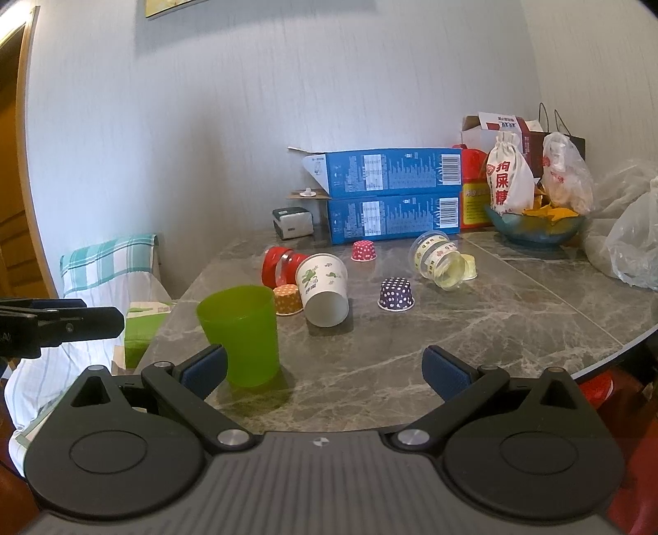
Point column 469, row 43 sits 72 cm from the camera.
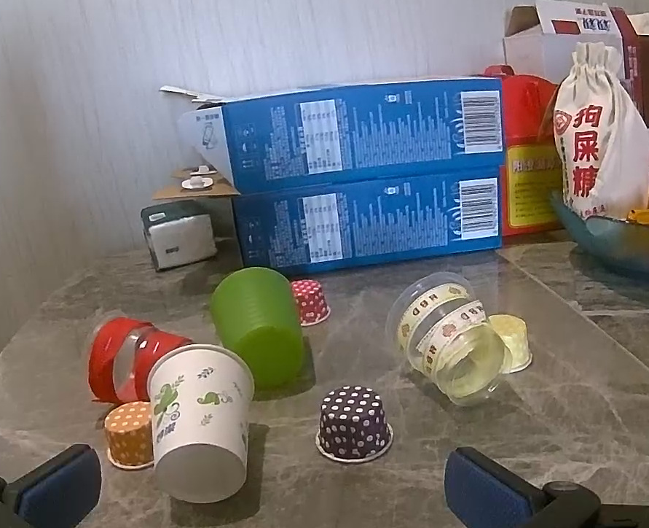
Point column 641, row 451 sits 28 cm from the camera.
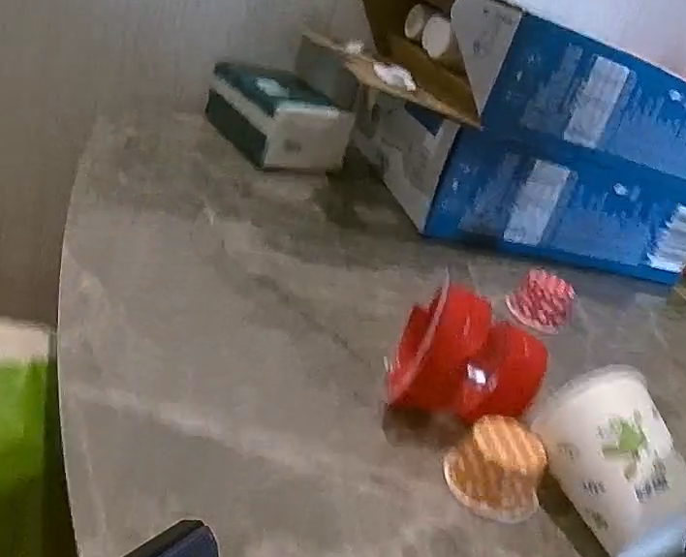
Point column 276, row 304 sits 44 cm from the camera.
